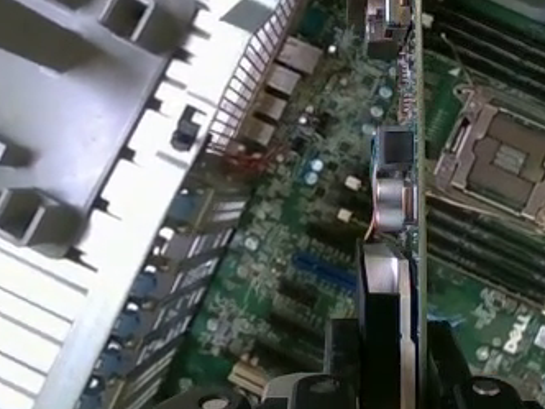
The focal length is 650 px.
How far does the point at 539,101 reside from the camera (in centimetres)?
40.1

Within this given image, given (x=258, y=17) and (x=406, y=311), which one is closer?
(x=406, y=311)

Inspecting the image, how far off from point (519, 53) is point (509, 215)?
0.106m

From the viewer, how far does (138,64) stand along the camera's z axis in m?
0.459

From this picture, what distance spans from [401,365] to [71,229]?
36.1 cm

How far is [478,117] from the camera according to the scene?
405 mm

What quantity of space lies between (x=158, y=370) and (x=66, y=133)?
17.7 centimetres

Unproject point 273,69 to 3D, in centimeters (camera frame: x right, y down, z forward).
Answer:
(0.1, -8.3, 39.9)

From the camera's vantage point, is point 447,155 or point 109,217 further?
point 109,217

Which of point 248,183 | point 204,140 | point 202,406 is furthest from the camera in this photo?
point 248,183

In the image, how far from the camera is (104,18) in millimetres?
420

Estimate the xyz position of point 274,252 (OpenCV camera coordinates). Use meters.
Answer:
(0.002, 0.030, 0.429)

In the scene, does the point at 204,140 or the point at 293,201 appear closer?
the point at 204,140

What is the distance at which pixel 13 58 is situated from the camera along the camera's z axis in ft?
1.543

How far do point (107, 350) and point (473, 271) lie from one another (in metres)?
0.225

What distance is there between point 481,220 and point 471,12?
0.447 feet

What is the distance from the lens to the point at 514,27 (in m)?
0.401

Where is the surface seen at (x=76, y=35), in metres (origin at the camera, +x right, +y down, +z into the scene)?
(-0.137, -0.118, 0.460)

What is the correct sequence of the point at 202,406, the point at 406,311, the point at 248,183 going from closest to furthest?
the point at 202,406 < the point at 406,311 < the point at 248,183

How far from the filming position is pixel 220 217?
372 millimetres

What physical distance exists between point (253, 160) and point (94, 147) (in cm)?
12.4

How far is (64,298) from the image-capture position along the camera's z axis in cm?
47.2

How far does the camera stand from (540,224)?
40.1cm
